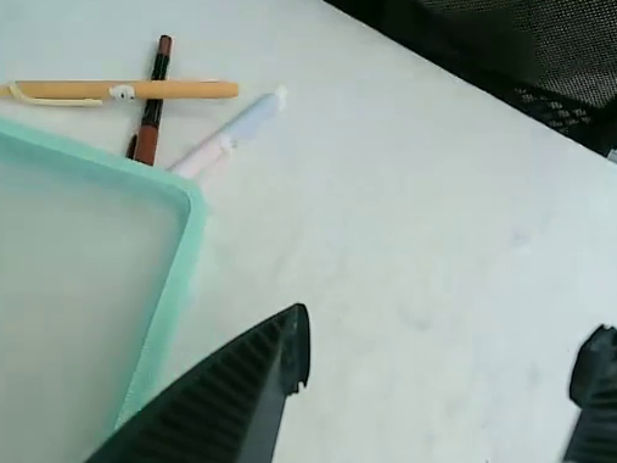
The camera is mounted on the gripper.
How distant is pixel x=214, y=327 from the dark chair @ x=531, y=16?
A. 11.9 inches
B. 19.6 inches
B
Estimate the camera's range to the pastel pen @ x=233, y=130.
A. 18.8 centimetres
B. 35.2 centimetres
B
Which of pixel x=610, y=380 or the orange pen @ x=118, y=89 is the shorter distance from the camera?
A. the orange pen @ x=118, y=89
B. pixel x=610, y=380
B
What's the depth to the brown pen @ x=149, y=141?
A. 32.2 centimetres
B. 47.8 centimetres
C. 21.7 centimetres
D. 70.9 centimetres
A
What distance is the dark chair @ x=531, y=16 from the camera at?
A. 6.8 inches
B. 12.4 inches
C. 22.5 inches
C
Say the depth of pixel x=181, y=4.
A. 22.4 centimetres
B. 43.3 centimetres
B
